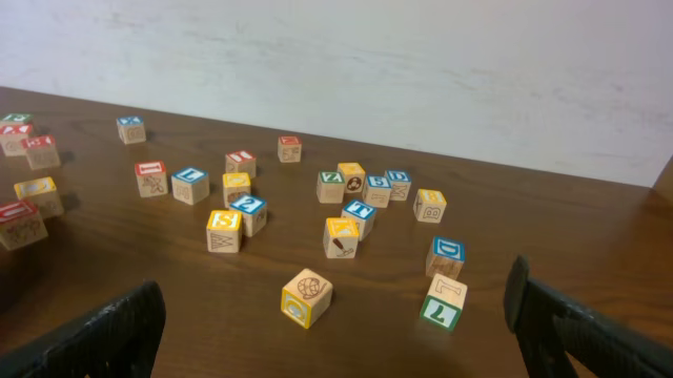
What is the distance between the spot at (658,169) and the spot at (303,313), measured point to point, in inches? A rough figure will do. My estimate is 28 in.
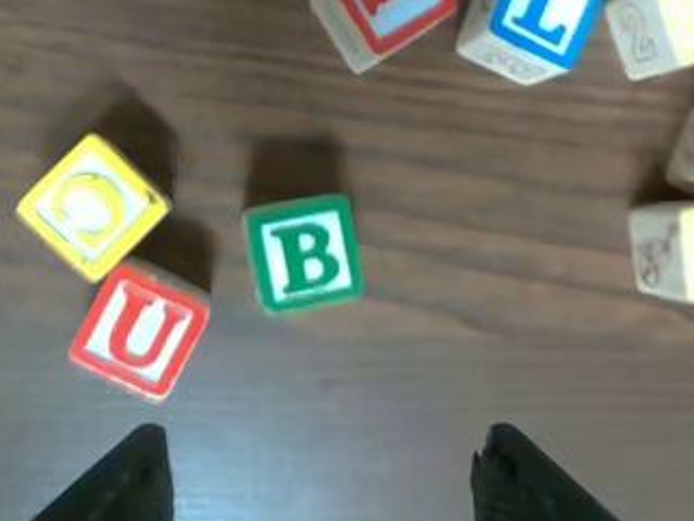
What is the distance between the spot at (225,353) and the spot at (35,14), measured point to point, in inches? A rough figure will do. My estimate is 5 in.
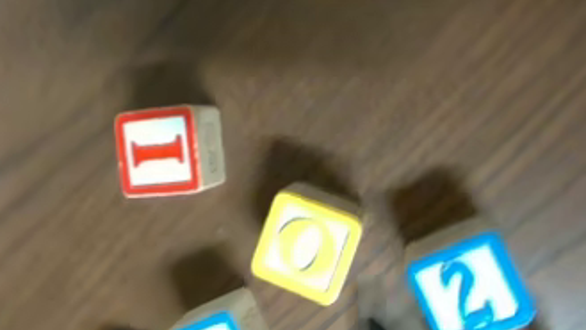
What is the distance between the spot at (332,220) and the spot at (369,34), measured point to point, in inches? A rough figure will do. My estimate is 3 in.
